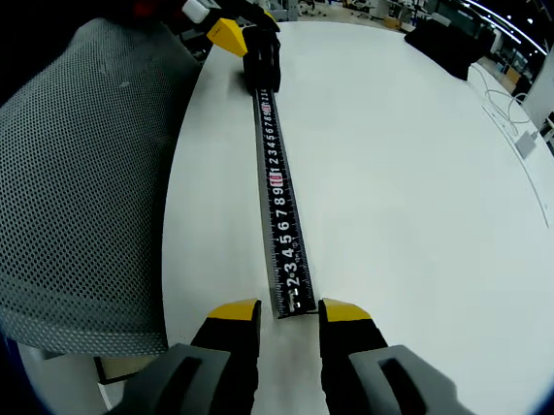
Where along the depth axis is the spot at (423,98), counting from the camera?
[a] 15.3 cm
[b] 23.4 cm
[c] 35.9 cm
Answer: b
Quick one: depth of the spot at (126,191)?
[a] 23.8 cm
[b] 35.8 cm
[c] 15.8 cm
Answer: c
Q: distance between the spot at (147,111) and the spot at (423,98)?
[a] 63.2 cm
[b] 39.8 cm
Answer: b
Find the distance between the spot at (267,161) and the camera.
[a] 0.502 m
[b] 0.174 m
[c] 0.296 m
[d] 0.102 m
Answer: b
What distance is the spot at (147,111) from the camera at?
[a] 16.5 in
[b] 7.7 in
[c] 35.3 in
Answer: b
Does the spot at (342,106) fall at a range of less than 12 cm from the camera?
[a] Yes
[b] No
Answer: b
